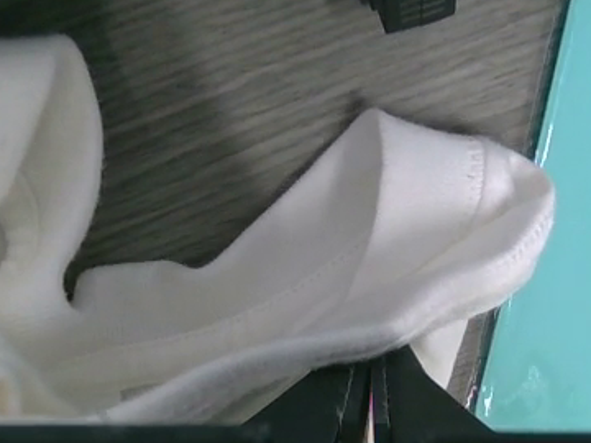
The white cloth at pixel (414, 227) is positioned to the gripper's right.
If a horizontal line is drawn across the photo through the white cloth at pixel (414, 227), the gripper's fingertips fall below it.
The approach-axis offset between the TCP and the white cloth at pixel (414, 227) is 8 millimeters.
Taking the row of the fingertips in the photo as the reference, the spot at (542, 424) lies below it.
